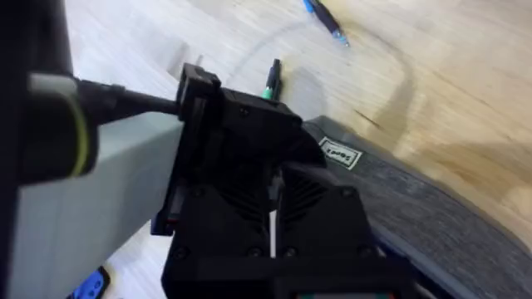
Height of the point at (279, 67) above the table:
0.0 cm.
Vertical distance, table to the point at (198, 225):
21.4 cm.
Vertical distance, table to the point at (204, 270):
23.0 cm.
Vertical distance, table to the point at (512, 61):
0.0 cm.
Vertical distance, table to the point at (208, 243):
21.9 cm.
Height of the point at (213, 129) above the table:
15.9 cm.
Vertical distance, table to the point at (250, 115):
14.3 cm.
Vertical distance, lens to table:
30.5 cm.
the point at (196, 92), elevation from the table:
17.3 cm.
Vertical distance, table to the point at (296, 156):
10.7 cm.
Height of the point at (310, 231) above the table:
19.9 cm.
